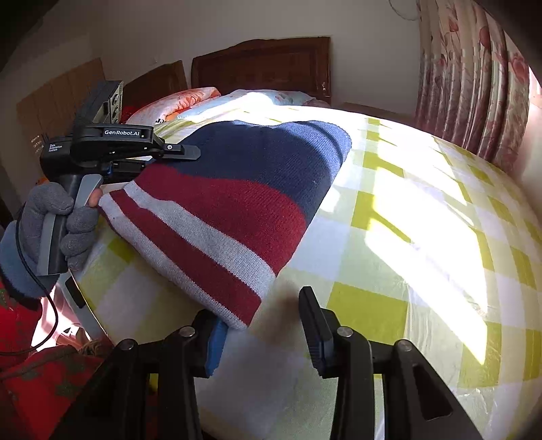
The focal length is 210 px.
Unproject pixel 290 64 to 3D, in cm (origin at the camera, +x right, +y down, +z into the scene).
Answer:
(20.3, -141.4, 129.0)

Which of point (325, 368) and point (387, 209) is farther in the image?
point (387, 209)

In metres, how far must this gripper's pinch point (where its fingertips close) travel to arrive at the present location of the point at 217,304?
0.04

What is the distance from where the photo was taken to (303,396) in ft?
0.28

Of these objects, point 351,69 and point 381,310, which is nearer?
point 381,310

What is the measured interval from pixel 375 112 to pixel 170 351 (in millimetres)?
1737

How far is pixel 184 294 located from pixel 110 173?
190 mm

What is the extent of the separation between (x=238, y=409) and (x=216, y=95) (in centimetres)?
172.0

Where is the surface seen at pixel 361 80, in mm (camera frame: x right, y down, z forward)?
(756, -1221, 1187)

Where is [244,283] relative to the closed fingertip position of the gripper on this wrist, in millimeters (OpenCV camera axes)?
(-12, -11, -25)

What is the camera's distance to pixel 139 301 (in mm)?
136

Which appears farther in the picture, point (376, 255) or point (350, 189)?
point (350, 189)

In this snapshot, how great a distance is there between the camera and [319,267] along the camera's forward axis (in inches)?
5.53

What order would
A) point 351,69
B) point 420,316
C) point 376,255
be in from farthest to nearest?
point 351,69, point 376,255, point 420,316

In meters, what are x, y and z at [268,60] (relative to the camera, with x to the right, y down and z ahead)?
(0.018, -1.506, 1.338)

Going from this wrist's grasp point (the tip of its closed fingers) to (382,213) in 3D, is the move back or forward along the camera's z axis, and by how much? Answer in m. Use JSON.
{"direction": "forward", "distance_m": 0.039}

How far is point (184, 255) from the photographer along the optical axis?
0.12m

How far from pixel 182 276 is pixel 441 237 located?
8.26 inches

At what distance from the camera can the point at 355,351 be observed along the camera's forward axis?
6.3 cm

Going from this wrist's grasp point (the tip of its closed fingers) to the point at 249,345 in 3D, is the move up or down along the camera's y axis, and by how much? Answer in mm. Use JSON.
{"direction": "down", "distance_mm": 29}

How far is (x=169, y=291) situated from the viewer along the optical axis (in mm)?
141

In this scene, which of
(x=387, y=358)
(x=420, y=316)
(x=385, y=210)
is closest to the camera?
(x=387, y=358)

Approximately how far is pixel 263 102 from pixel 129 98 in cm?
289.6

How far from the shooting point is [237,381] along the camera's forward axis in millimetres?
96

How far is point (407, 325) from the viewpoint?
9.9 cm

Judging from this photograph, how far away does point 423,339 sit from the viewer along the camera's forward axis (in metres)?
0.09

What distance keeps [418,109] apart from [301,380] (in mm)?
1695
